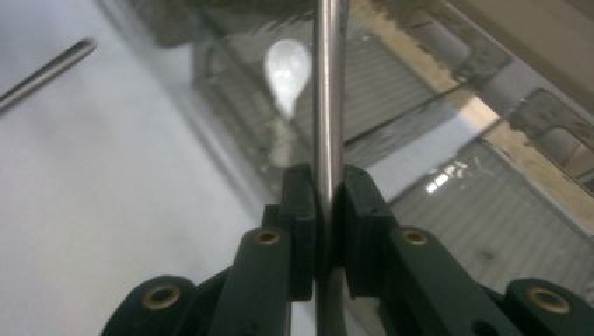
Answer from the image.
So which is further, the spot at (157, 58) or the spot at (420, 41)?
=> the spot at (420, 41)
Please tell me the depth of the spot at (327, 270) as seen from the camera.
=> 88 millimeters
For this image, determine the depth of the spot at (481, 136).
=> 330 millimeters
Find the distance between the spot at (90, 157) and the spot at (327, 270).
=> 194 millimeters
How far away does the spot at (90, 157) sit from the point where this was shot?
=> 207 millimeters
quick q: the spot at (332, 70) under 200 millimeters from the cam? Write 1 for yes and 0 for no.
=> 1
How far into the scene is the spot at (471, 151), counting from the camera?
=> 316 millimeters
